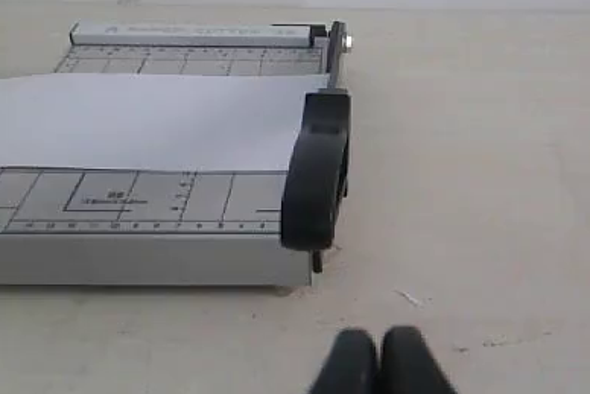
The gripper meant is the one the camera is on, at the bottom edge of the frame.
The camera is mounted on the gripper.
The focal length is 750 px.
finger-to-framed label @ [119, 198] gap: 29.4 cm
